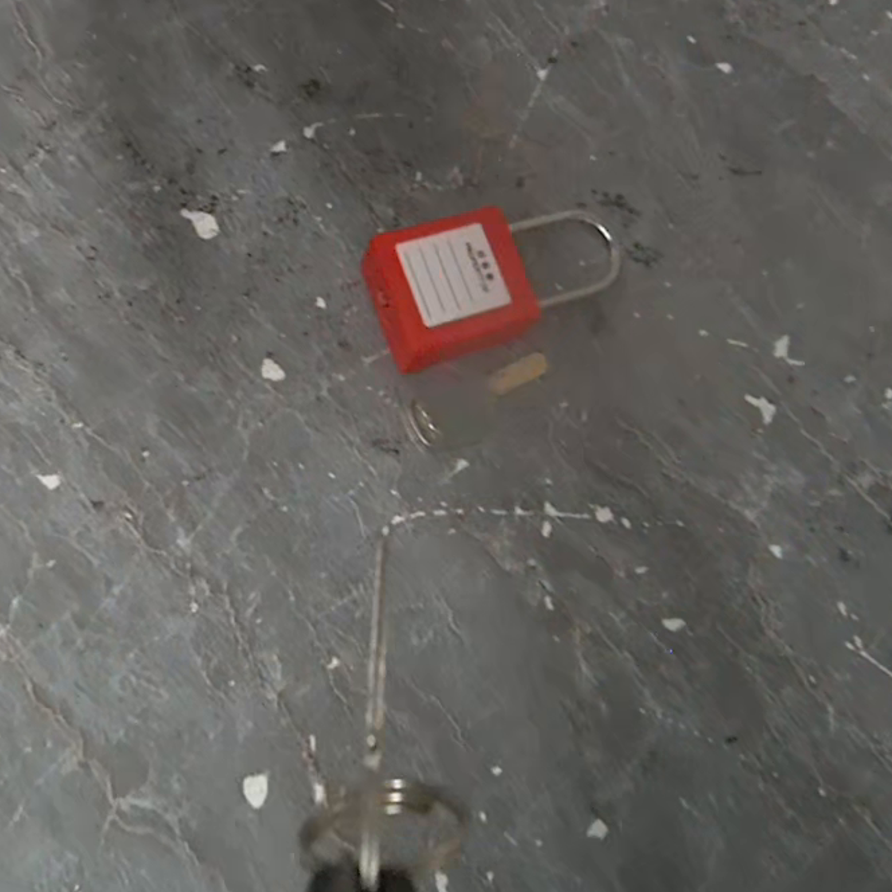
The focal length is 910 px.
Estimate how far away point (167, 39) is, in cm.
31.3
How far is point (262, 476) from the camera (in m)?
0.27
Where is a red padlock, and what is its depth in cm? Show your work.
Location: (449, 281)
Edge pixels: (474, 211), (515, 337)
Size in the image = √((515 - 474)² + (337 - 211)²) = 133 px
Real size ≈ 4.1 cm
Distance = focal length × real size / size in the image = 910 × 4.1 / 133 = 28.1 cm
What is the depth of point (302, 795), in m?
0.24
